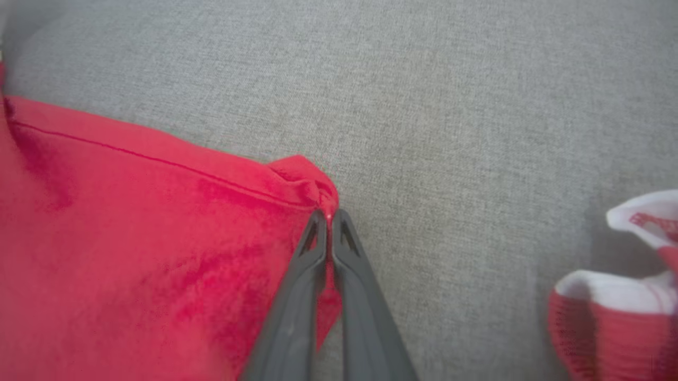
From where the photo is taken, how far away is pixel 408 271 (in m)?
0.094

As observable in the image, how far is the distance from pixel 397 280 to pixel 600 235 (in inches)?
3.07

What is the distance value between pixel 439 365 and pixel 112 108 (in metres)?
0.187

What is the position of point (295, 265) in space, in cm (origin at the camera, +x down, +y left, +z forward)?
(2.2, 1.2, 7.3)

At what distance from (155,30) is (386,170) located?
16.4 centimetres

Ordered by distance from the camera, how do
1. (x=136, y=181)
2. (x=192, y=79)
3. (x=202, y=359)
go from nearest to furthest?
(x=202, y=359), (x=136, y=181), (x=192, y=79)

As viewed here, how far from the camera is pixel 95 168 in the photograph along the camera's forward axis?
116 mm

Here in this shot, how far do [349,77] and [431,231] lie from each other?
82 mm

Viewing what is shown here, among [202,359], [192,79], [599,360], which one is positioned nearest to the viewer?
[599,360]

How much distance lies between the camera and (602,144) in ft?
0.348

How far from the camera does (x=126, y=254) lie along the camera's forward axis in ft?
0.335

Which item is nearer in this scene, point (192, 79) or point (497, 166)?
point (497, 166)

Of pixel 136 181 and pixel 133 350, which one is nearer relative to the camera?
pixel 133 350

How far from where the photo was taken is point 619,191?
9.8cm

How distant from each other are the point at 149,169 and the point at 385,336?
11.7cm

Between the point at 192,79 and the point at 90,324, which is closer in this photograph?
the point at 90,324

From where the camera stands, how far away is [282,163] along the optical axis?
0.110 m

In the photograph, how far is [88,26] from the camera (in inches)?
6.35

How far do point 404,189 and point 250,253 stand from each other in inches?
2.55

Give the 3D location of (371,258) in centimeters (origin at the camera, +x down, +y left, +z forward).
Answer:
(2.6, -1.2, 9.6)

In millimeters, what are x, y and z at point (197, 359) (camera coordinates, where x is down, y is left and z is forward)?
(59, 48, 87)

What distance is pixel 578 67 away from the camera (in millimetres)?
122

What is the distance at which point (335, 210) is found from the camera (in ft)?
0.319
